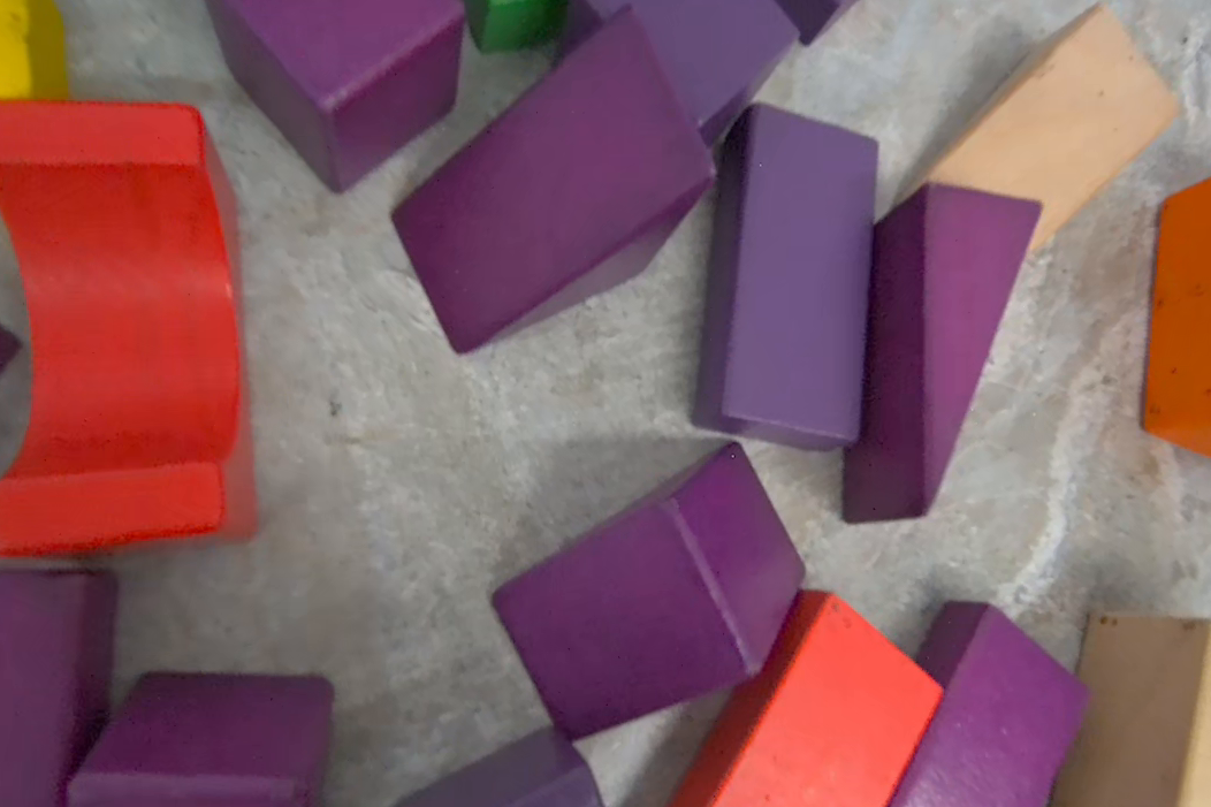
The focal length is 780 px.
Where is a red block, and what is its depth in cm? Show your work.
Pixel: (105, 179)
Edge pixels: (109, 103), (120, 544)
Size in the image = sqrt((120 - 109)^2 + (544 - 103)^2) = 441 px
Actual size: about 5.6 cm
Distance from the camera = focal length * actual size / size in the image = 780 * 5.6 / 441 = 9.9 cm
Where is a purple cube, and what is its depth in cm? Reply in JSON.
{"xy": [335, 10], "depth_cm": 11.6}
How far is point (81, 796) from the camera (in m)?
0.100
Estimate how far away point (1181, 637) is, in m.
0.151
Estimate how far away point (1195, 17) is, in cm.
21.0
